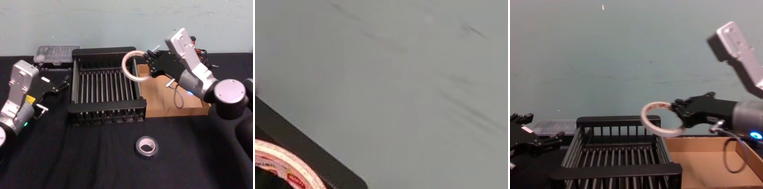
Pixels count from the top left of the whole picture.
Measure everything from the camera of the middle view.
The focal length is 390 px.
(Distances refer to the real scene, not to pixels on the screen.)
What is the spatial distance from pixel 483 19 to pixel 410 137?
0.416ft

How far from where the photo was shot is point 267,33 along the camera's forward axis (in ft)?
1.466

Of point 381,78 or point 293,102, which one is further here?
point 293,102

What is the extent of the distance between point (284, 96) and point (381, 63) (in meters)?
0.139

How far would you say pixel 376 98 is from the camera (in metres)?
0.390

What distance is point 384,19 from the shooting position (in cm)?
37.1

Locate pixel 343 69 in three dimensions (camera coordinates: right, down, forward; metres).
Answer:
(-0.040, -0.027, 0.404)

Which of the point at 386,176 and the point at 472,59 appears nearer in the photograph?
the point at 472,59

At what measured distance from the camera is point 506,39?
32.4 centimetres

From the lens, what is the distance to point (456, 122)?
356 mm

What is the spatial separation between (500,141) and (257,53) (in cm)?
29.2

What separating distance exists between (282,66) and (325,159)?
166mm

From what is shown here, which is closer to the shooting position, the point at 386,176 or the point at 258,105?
the point at 258,105

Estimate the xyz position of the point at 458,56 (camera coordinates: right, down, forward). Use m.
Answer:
(0.064, -0.033, 0.344)

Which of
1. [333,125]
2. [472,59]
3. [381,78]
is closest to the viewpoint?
[472,59]

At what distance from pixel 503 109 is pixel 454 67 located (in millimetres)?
53

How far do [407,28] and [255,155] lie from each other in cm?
21.6

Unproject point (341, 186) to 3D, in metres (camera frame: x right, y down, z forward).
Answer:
(-0.032, 0.072, 0.301)

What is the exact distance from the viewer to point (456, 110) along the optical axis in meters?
0.354

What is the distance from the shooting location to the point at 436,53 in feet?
1.158

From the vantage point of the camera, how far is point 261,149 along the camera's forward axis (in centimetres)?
18.5

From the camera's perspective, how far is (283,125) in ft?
1.100

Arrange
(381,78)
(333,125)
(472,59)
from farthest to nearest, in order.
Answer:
1. (333,125)
2. (381,78)
3. (472,59)
